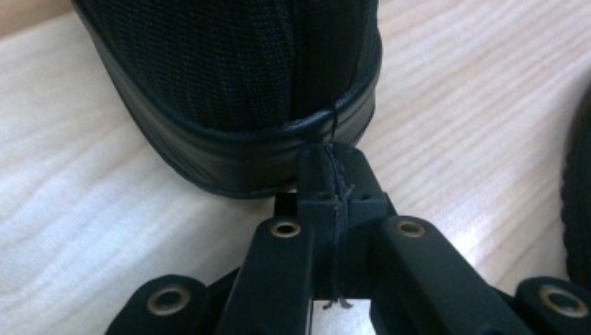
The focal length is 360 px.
quick check: the black shoe @ (234, 72) or the spot at pixel (5, 316) closer to cam?
=> The black shoe @ (234, 72).
Do you think the spot at pixel (467, 200) or the spot at pixel (325, 177) is closer to the camera?
=> The spot at pixel (325, 177), I think.
Can you estimate how far the black shoe @ (234, 72) is from the spot at pixel (325, 177)? Roughly is fine.
=> roughly 3 centimetres
The spot at pixel (304, 192) and the spot at pixel (577, 159): which is further from the camera?
=> Probably the spot at pixel (577, 159).
How far does the camera sit from the spot at pixel (20, 195)? Roughly is fine.
=> Around 12 centimetres.
What is the depth value of the spot at pixel (113, 205)? Roughly is fine.
=> The depth is 13 centimetres.
